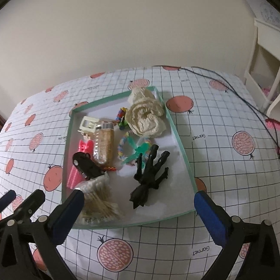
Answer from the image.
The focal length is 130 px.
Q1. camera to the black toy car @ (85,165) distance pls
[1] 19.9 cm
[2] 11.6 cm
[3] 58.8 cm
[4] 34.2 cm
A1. [1]

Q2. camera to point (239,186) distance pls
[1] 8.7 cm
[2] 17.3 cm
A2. [2]

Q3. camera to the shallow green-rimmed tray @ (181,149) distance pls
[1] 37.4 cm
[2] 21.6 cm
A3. [2]

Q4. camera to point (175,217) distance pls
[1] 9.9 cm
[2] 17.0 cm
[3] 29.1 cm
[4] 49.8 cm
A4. [2]

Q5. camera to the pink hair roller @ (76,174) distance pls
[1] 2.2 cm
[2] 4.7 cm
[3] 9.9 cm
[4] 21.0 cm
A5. [4]

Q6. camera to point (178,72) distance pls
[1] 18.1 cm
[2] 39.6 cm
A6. [2]

